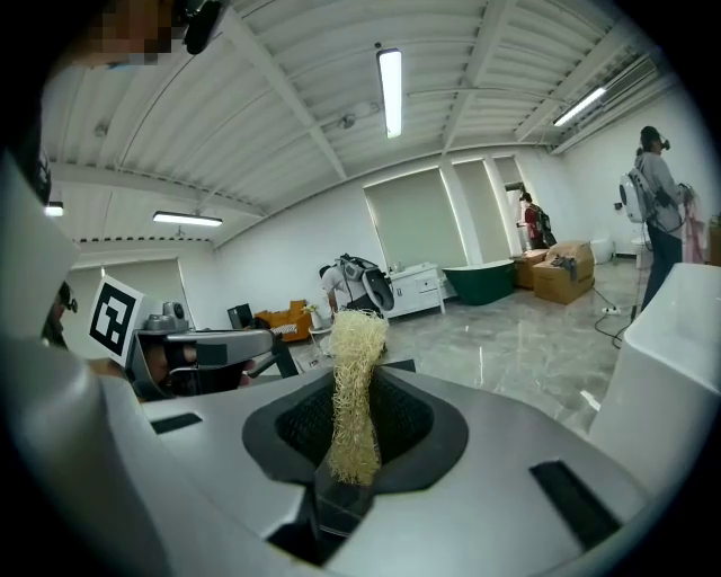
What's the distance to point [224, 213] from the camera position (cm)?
Around 270.7 cm.
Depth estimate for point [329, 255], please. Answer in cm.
Around 319.0 cm.
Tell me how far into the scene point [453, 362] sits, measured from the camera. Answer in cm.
Around 136.9 cm.
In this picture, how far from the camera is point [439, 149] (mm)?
Around 2340 mm.
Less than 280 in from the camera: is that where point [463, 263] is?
Yes.
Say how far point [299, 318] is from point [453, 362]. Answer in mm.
Around 2478 mm.
